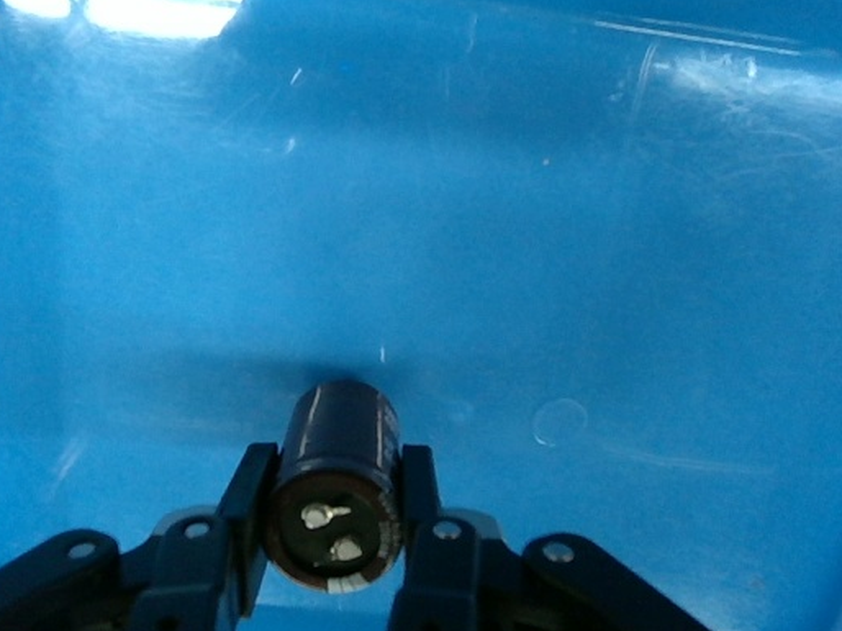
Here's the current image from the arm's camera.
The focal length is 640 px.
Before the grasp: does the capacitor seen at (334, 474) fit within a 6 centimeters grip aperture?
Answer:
Yep
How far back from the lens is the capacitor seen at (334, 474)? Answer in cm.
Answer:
12.4 centimeters
